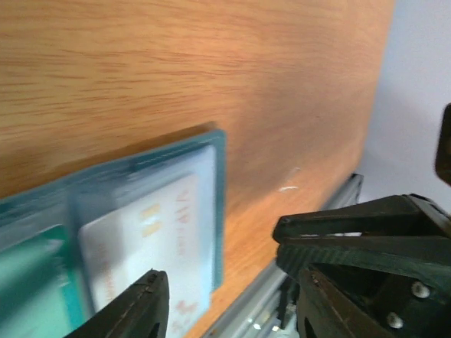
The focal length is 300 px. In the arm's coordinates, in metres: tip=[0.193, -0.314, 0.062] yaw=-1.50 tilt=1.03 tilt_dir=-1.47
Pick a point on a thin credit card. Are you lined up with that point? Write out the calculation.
Thin credit card: at (151, 233)
Where the gripper would land, going straight down: (145, 247)
Offset right in the image ≈ 0.003 m
Offset up in the image ≈ 0.004 m
Image right, in the arm's axes = (cos(yaw), sin(yaw)) = (cos(-1.50), sin(-1.50)) = (0.071, -0.997)
Image up, in the arm's axes = (-sin(yaw), cos(yaw)) = (0.997, 0.071)
Move = offset right · image right + offset up · image up = 0.003 · (0.071, -0.997) + 0.004 · (0.997, 0.071) = (0.004, -0.003) m
Goal = tip + move = (0.193, -0.314) + (0.004, -0.003) = (0.197, -0.317) m
Distance to move = √(0.004² + (-0.003)²) = 0.005 m
Lined up (within 0.02 m)? 0.005 < 0.02, so yes
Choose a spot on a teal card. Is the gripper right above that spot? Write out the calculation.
Teal card: at (35, 306)
Where the gripper would land, going straight down: (145, 247)
Offset right in the image ≈ -0.039 m
Offset up in the image ≈ 0.002 m
Image right, in the arm's axes = (cos(yaw), sin(yaw)) = (cos(-1.50), sin(-1.50)) = (0.071, -0.997)
Image up, in the arm's axes = (-sin(yaw), cos(yaw)) = (0.997, 0.071)
Move = offset right · image right + offset up · image up = -0.039 · (0.071, -0.997) + 0.002 · (0.997, 0.071) = (-0.001, 0.039) m
Goal = tip + move = (0.193, -0.314) + (-0.001, 0.039) = (0.192, -0.275) m
Distance to move = √((-0.001)² + 0.039²) = 0.039 m
Lined up (within 0.02 m)? 0.039 ≥ 0.02, so no
